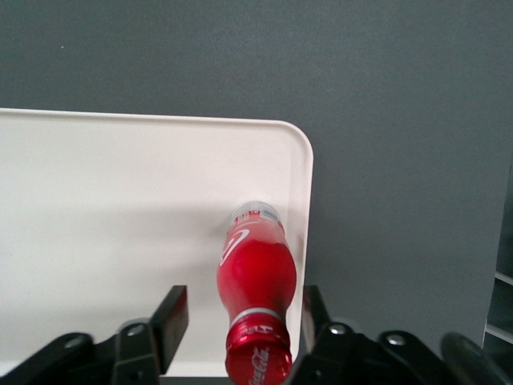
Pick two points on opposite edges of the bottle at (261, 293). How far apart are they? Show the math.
True size ≈ 4.2 cm
Endpoints: (219, 293), (293, 293)
Size in pixels = 293 − 219 = 74 px
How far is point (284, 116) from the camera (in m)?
0.28
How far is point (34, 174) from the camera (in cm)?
28.2
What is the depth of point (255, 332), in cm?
13.1
